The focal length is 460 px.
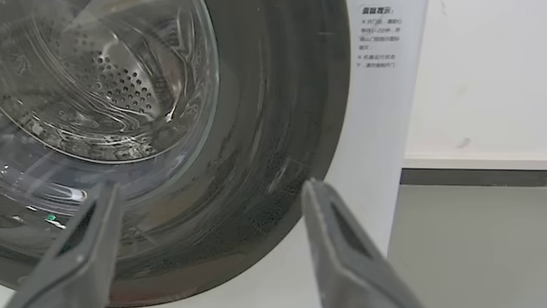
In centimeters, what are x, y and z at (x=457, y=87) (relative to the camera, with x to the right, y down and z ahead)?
(37.7, -13.8, 103.5)

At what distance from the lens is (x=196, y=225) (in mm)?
433

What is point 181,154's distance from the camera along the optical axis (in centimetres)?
43.6

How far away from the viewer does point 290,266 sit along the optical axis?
19.50 inches

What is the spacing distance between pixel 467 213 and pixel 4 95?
922mm

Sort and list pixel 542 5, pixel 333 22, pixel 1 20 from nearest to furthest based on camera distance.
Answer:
pixel 333 22 < pixel 1 20 < pixel 542 5

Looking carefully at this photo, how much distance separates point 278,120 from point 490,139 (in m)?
0.852

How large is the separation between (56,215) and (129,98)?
0.148m

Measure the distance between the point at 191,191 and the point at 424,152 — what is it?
0.799m

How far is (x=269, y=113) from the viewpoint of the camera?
1.227ft

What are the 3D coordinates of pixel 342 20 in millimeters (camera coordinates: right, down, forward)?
(45, -91, 330)

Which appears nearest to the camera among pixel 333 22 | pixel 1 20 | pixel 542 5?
pixel 333 22

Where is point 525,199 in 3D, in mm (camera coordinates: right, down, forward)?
(539, 100, 1083)

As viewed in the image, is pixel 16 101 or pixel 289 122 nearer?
pixel 289 122

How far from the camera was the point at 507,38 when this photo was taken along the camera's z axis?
984 millimetres

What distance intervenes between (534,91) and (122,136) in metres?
0.894

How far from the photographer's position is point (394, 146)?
0.421m

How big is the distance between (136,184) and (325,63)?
0.755 feet

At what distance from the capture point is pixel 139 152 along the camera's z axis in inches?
18.42

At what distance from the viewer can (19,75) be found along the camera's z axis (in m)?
0.451

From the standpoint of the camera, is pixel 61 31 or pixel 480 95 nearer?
pixel 61 31

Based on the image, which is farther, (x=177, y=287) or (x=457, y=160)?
(x=457, y=160)

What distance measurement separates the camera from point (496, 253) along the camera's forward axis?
927mm
